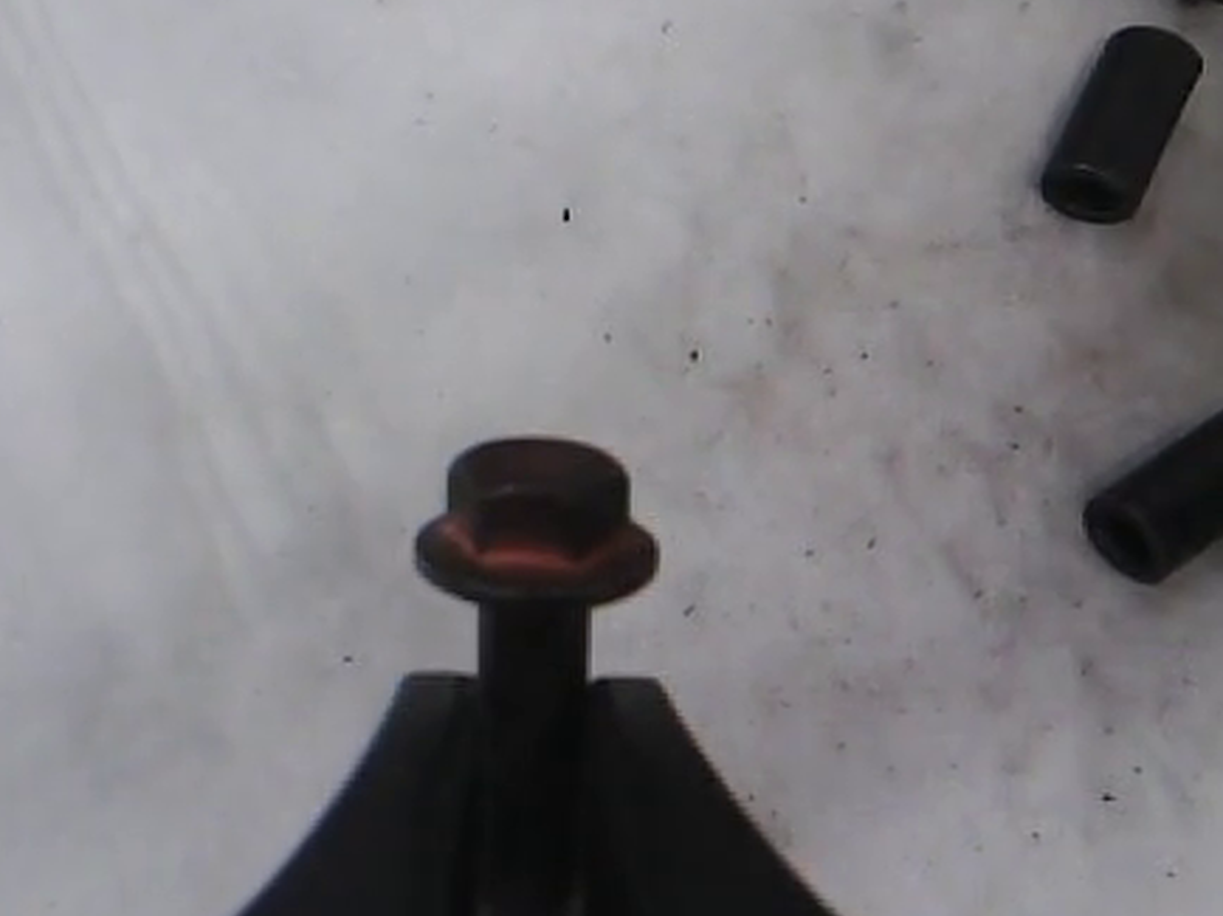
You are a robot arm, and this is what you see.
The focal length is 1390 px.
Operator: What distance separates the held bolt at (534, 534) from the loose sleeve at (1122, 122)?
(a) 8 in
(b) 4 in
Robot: (a)
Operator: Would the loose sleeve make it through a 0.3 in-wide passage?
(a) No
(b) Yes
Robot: (a)
